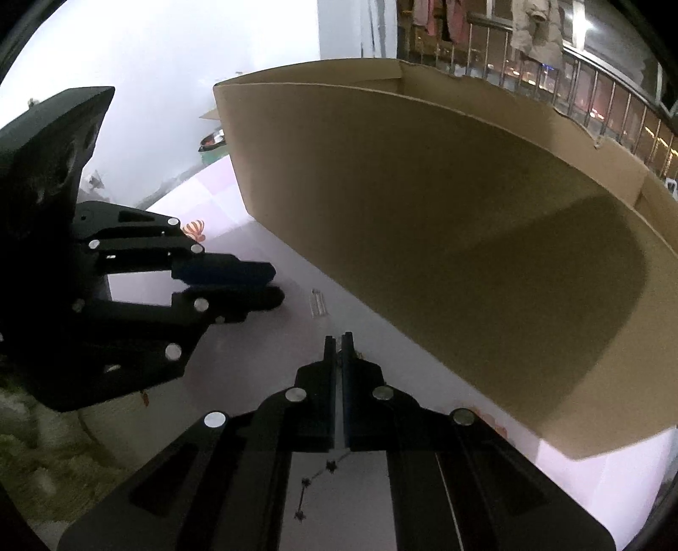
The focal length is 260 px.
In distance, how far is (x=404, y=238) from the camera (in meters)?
0.092

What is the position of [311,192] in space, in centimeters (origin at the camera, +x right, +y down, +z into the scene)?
(-1.1, -4.3, 12.0)

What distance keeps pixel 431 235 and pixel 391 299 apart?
0.168ft

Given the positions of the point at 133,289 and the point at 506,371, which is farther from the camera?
the point at 133,289

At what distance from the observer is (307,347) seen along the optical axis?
0.138 m

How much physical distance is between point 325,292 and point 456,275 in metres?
0.091

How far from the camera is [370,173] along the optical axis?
0.276 feet

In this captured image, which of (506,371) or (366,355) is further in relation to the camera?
(366,355)

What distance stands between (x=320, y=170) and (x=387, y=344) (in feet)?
0.309

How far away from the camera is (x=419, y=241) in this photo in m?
0.087

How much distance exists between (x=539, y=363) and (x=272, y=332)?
0.438 feet

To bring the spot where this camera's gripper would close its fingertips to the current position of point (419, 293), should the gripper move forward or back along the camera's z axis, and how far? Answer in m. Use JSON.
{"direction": "back", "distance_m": 0.024}

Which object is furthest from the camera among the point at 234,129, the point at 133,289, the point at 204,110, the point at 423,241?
the point at 204,110

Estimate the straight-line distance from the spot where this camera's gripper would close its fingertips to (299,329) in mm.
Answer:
28

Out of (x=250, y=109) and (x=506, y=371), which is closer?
(x=506, y=371)

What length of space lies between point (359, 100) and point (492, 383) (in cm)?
12.8

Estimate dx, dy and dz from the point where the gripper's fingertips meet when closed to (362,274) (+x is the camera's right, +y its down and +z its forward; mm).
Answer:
(13, -40, 4)

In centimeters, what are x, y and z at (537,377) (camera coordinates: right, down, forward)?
(7.9, 3.8, 7.4)

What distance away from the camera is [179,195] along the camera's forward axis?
0.257 meters

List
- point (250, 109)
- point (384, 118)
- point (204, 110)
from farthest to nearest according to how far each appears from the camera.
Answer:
point (204, 110) → point (250, 109) → point (384, 118)

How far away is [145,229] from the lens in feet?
0.386

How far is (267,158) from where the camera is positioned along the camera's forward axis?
13.1 cm

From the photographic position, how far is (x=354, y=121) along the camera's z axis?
0.241ft

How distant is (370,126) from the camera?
0.070 m

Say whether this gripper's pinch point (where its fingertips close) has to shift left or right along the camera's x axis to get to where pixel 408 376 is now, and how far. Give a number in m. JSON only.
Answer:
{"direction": "right", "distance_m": 0.037}

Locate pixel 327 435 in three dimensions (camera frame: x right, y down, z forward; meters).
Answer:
(-0.002, 0.045, 0.067)

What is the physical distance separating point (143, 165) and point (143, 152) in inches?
2.93
